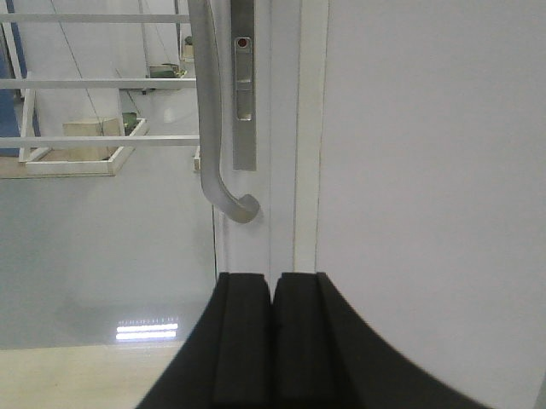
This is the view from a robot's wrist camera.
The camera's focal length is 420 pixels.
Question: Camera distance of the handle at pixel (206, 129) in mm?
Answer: 425 mm.

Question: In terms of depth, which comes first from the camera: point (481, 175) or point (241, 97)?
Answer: Point (241, 97).

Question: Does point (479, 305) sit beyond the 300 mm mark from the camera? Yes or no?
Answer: Yes.

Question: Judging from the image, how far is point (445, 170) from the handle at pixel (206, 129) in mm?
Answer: 299 mm.

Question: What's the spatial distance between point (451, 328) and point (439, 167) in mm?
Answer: 258 mm.

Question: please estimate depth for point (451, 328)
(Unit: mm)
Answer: 620 mm.

